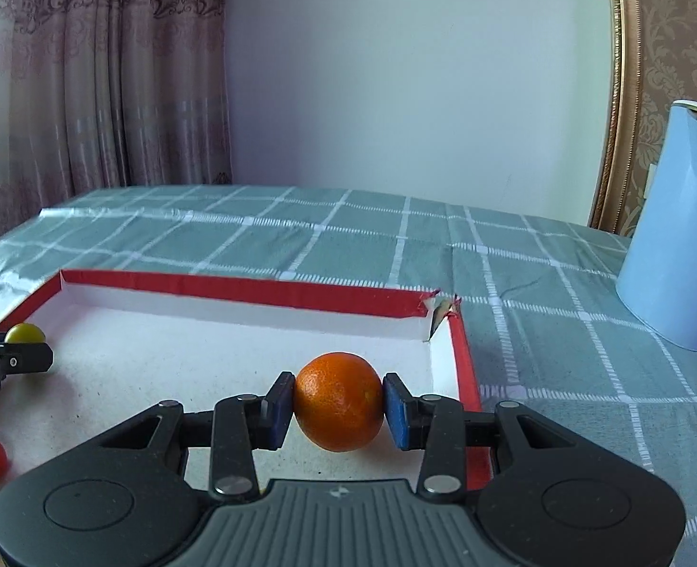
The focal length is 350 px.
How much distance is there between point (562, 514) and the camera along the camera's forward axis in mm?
42

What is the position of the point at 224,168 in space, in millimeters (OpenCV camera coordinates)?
(-467, -438, 1247)

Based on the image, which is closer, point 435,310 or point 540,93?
point 435,310

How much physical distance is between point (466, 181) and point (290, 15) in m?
0.769

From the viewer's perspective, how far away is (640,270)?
27.4 centimetres

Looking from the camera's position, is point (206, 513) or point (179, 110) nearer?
point (206, 513)

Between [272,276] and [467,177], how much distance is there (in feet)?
2.574

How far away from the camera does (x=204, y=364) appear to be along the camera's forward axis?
0.203 m

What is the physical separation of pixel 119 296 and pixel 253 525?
25.9 centimetres

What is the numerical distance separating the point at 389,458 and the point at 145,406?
13.6cm

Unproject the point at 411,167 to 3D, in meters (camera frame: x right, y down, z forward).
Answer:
(0.183, -0.334, 0.982)

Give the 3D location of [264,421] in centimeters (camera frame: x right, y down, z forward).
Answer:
(-2.3, 3.7, 8.9)

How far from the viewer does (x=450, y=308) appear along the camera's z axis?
0.697 ft

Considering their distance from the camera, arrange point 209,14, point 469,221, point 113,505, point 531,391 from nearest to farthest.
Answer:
point 113,505 < point 531,391 < point 469,221 < point 209,14

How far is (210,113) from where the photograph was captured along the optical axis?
112.9 centimetres

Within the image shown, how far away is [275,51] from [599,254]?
1093 millimetres

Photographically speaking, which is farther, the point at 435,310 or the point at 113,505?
the point at 435,310

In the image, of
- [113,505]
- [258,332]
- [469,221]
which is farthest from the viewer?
[469,221]

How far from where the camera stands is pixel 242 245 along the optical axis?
0.358m

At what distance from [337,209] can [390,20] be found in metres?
0.737

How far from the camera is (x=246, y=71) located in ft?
3.450

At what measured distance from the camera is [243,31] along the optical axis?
38.44 inches

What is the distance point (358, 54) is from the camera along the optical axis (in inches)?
34.80
